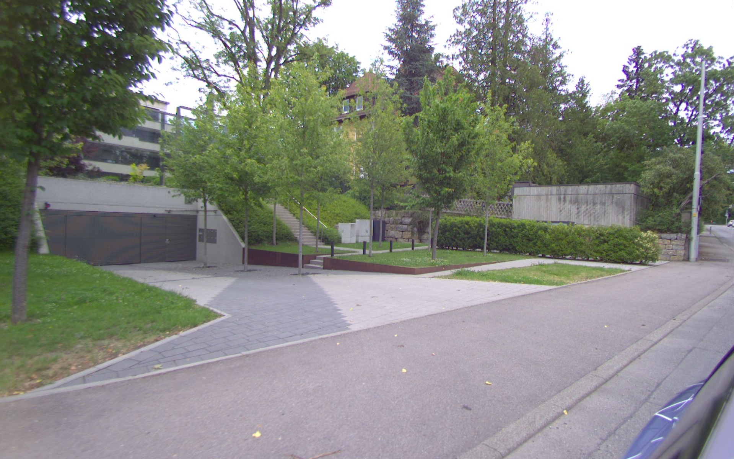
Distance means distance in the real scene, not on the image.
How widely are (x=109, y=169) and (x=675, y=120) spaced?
53680 millimetres

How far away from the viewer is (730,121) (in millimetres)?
30715

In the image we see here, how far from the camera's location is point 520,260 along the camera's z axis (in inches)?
595

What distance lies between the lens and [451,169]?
39.5 ft

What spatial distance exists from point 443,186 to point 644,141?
37.0m

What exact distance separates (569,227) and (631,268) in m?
3.83

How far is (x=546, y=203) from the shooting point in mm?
20860

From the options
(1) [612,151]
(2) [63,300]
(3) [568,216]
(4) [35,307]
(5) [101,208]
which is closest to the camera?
(4) [35,307]

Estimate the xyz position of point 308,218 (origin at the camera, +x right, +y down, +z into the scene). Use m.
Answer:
(-3.48, -0.62, 22.62)

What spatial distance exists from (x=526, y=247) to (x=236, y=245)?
44.5 ft

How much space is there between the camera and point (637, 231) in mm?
15129

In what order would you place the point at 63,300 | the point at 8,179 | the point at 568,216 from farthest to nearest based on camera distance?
the point at 568,216 > the point at 8,179 > the point at 63,300

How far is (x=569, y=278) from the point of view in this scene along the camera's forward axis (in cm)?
1035

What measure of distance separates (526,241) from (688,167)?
28.8ft

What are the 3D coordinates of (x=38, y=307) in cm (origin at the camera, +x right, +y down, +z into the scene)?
(-461, 105, 529)

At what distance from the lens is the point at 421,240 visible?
25.2m

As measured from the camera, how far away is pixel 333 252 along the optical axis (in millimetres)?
16214

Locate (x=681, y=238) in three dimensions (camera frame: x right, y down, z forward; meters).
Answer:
(13.81, 0.37, 16.90)

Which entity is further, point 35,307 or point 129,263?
point 129,263

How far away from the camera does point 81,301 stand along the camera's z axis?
18.4 ft

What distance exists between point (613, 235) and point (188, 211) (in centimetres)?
2009

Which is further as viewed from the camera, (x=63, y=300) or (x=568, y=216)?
(x=568, y=216)

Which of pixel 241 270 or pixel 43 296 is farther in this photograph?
pixel 241 270
